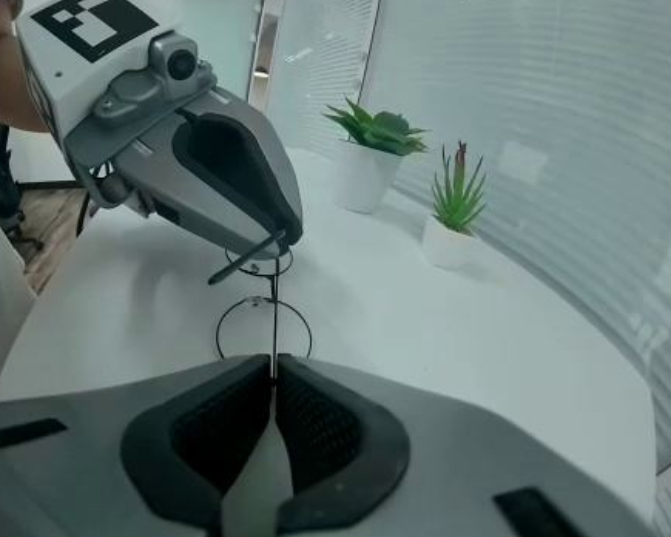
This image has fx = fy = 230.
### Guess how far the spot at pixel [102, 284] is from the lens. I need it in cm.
Roughly 11 centimeters from the viewpoint.

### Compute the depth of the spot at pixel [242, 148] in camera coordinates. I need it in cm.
It's roughly 13 centimeters from the lens.

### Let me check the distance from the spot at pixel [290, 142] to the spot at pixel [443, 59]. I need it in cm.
I'd say 88 centimeters.

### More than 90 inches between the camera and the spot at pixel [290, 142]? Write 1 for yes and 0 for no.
0

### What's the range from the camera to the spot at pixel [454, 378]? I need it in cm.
Estimated at 15 centimeters.

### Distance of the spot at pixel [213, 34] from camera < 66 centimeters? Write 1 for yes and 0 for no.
0

